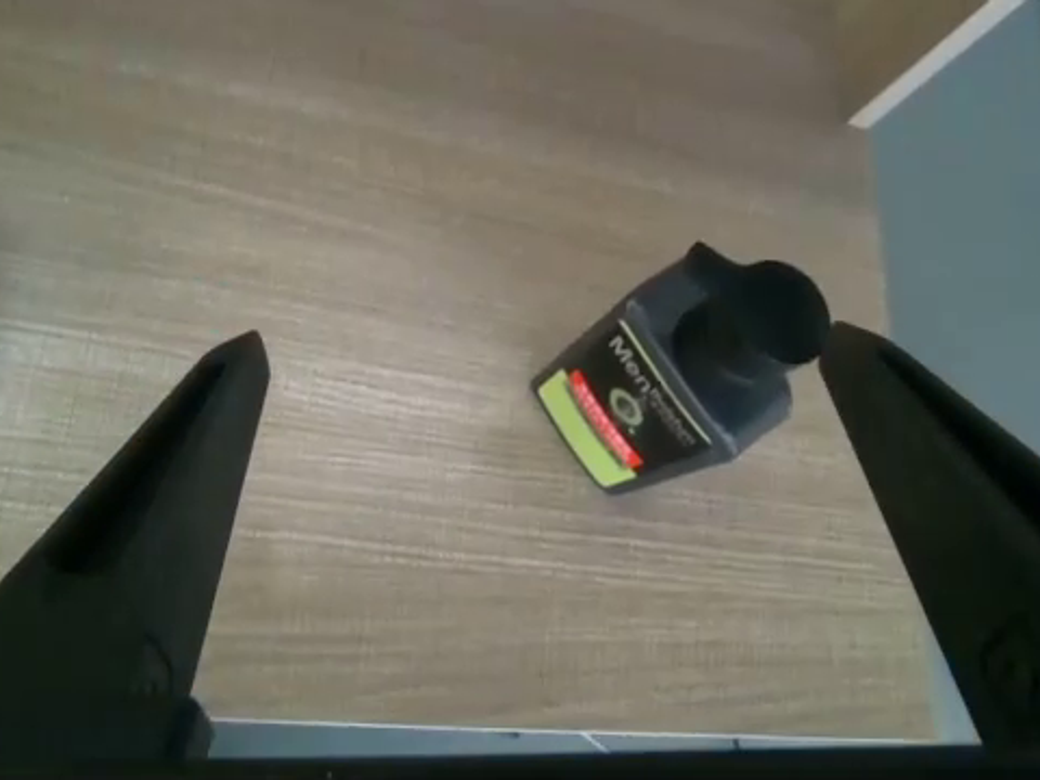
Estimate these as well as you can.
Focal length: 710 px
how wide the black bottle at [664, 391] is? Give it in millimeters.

about 62mm

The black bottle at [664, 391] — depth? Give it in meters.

about 0.234m

